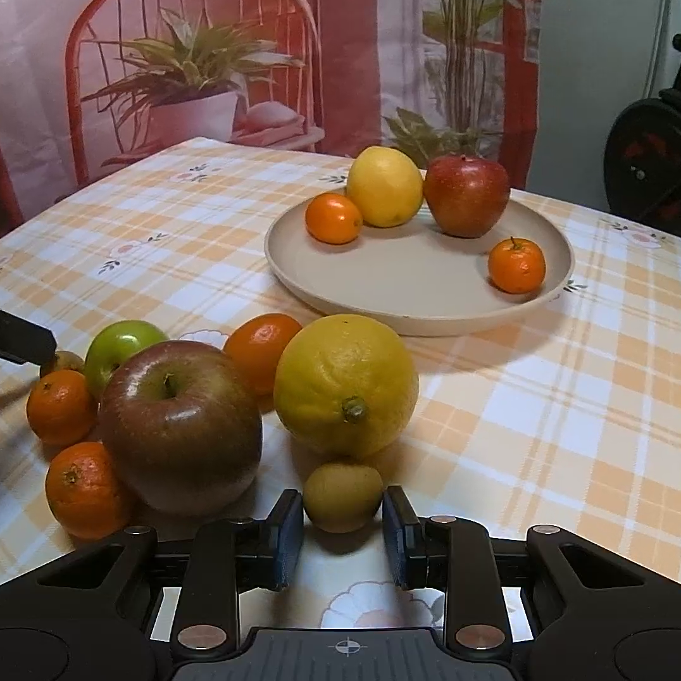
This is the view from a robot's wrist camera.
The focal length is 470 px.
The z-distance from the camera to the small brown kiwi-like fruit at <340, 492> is 0.137 m.
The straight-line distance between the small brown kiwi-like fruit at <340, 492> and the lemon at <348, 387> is 0.031 m.
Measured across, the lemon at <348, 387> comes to 0.045 m.
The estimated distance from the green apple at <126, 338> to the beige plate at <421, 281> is 0.173 m.
